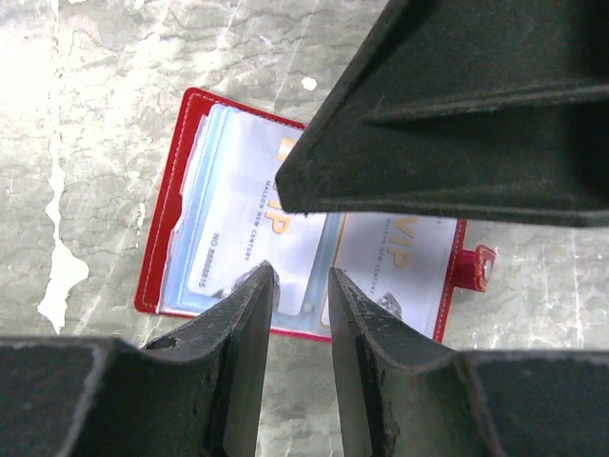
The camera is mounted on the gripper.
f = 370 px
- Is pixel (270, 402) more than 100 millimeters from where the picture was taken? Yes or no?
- Yes
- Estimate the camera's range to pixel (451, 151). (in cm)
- Estimated at 8.3 centimeters.
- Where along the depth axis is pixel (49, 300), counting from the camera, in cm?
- About 16.4 centimeters from the camera.
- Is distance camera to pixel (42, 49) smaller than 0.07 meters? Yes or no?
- No
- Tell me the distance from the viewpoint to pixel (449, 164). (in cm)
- The depth is 8.4 centimeters.
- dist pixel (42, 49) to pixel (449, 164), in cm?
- It comes to 18.1 centimeters.
